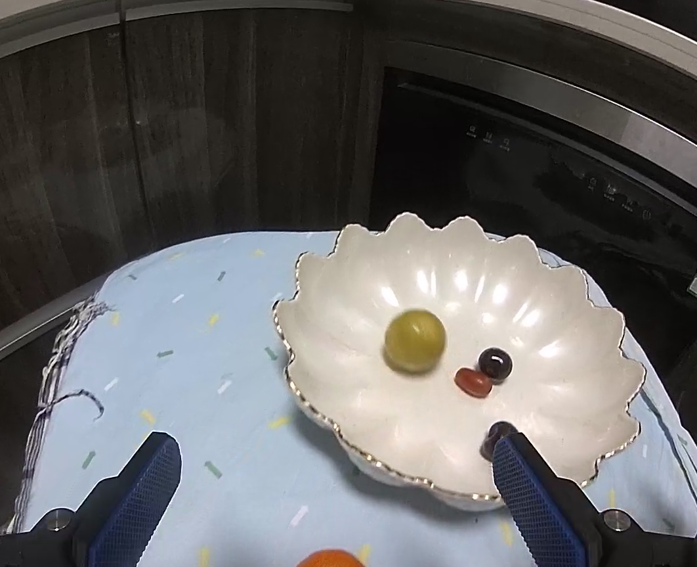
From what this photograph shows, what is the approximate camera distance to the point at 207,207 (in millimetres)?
545

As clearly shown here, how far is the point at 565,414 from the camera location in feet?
0.91

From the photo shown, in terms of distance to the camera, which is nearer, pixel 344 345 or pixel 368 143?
pixel 344 345

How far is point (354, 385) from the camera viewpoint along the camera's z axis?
0.30 m

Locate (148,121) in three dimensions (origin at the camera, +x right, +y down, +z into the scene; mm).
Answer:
(-234, -198, 412)

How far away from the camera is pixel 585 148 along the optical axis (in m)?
0.44

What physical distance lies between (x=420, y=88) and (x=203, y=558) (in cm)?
63.6

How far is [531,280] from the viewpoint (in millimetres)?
364

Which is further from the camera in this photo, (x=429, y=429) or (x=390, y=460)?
(x=429, y=429)

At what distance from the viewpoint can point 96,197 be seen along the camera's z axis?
408 mm

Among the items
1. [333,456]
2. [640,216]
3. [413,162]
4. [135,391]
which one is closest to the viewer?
[333,456]

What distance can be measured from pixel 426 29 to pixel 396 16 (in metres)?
0.06

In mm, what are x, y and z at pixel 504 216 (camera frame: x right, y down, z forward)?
(235, -104, 574)

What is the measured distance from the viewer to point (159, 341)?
0.32 meters

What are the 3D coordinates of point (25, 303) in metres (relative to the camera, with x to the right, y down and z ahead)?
(-0.399, 0.014, 0.382)

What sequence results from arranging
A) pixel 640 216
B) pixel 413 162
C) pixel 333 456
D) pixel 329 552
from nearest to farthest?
pixel 329 552 < pixel 333 456 < pixel 640 216 < pixel 413 162

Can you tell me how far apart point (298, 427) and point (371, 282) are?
14.9 cm

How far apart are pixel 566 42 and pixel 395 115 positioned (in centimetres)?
30.9

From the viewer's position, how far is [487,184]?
56.9 cm

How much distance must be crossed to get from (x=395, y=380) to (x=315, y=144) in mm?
459

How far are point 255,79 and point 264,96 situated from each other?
31mm

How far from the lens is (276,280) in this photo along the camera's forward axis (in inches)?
15.91

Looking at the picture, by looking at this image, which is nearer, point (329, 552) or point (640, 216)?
point (329, 552)
